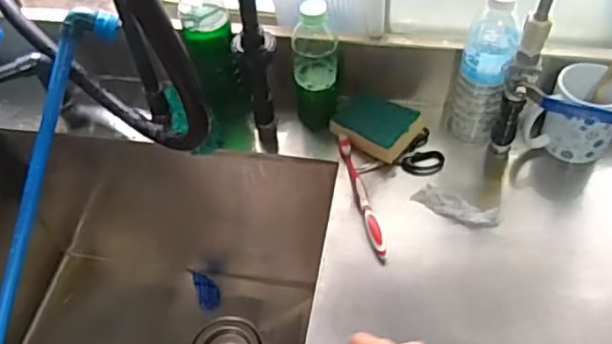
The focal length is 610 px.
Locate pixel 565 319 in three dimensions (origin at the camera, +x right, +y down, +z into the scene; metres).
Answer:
(0.282, 0.160, 0.664)

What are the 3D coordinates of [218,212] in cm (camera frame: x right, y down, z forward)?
(-16.1, 7.5, 113.0)

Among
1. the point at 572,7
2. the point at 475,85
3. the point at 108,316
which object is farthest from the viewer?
the point at 108,316

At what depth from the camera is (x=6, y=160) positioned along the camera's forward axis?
87.2 centimetres

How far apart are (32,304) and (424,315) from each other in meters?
0.708

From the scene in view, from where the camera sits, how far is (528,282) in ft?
2.232

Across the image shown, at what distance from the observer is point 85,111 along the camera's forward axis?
873mm

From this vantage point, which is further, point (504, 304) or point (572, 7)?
point (572, 7)

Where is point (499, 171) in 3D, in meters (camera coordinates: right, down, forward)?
(0.262, -0.001, 0.829)

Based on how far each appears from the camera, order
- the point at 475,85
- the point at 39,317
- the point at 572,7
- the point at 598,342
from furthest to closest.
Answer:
the point at 39,317 > the point at 572,7 > the point at 475,85 > the point at 598,342

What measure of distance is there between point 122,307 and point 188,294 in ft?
0.605

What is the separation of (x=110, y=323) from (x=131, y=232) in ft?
0.577

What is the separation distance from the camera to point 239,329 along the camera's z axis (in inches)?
39.82

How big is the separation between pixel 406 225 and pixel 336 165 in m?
0.125

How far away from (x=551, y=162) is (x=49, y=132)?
0.656 metres

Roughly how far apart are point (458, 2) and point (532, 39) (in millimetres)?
219

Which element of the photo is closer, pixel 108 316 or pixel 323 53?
pixel 323 53

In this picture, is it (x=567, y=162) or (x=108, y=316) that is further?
(x=108, y=316)

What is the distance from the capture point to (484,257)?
0.703m

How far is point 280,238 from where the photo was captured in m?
1.061

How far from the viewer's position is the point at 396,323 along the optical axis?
0.649m

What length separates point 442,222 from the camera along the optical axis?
0.732 metres

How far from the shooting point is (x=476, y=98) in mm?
747
